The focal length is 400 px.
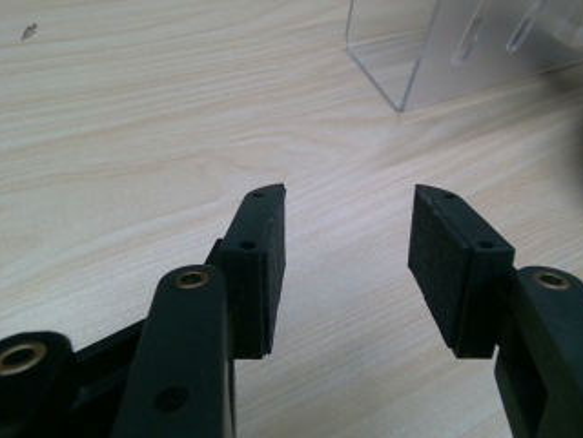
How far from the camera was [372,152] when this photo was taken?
0.658ft

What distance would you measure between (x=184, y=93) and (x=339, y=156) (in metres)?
0.090

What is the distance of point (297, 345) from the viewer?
0.145m

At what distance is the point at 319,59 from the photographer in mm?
240

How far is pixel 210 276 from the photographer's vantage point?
7.6 cm

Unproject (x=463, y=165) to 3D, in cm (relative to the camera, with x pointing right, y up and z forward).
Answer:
(9.0, 2.8, 19.9)

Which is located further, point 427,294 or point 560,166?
point 560,166

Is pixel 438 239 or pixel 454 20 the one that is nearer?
pixel 438 239

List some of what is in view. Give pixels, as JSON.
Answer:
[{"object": "clear stand", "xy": [449, 44]}]

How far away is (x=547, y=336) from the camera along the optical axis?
5.7 centimetres

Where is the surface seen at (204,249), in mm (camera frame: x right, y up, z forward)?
(-35, -12, 166)

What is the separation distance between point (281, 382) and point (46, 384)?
9.5 cm

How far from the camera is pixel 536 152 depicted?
207 mm

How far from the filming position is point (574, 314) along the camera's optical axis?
60 mm

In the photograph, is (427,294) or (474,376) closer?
(427,294)

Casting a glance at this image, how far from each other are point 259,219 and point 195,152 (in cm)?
11.4

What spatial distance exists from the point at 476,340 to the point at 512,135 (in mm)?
174

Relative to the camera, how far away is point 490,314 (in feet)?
0.257
